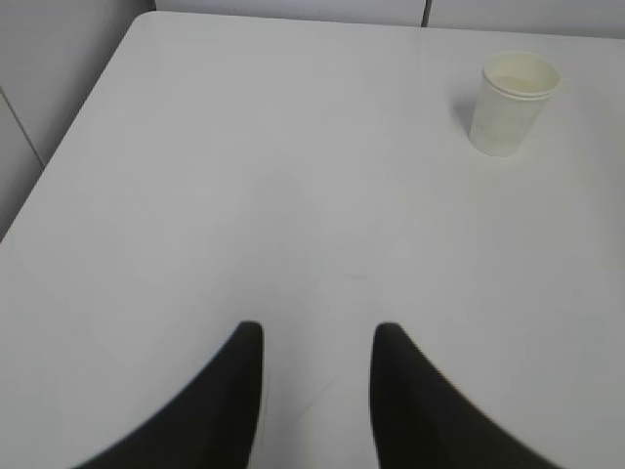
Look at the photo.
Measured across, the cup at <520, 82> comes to 6.0cm.
